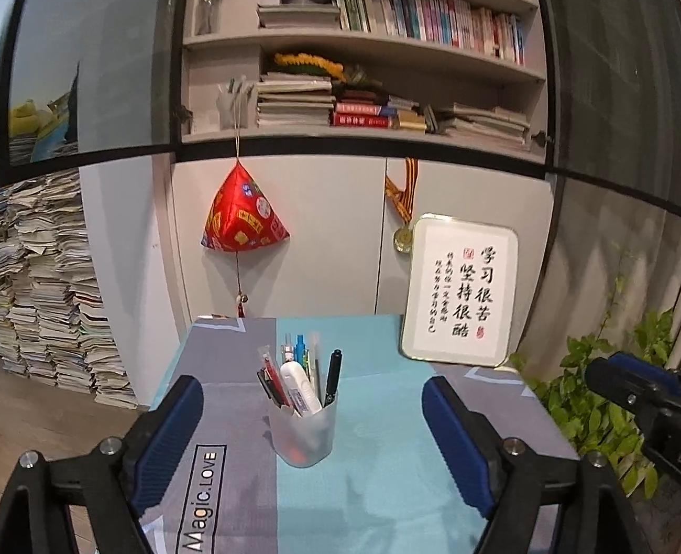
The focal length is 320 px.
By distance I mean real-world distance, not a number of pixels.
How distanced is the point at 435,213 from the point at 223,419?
0.674 meters

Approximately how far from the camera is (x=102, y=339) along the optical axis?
0.861 metres

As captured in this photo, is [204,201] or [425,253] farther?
[204,201]

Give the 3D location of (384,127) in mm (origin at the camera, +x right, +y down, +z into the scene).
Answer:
(110, -362, 718)

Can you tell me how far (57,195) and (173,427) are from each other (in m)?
0.999

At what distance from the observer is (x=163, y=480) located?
0.220 ft

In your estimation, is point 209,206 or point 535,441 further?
point 209,206

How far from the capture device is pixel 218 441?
0.340 meters

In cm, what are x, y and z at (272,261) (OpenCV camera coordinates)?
(-17.2, -3.9, 79.8)

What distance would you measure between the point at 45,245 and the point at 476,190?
132.7 centimetres

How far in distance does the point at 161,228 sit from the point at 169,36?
19.65 inches

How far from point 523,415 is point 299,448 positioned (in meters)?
0.332

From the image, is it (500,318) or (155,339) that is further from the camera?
(155,339)

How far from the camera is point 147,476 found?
0.060m

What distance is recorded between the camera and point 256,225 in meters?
0.648

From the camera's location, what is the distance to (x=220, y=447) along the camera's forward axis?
331mm

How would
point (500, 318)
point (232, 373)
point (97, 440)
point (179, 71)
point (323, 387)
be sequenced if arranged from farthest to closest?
point (97, 440) → point (179, 71) → point (500, 318) → point (232, 373) → point (323, 387)

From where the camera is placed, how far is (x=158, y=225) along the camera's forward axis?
66.9cm

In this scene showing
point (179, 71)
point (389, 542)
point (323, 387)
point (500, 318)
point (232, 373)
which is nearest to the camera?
point (389, 542)

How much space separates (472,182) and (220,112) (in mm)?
664

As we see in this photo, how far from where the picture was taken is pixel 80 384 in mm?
925

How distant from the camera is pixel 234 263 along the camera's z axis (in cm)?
78.9

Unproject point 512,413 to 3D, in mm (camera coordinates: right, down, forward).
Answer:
(260, 198, 398)
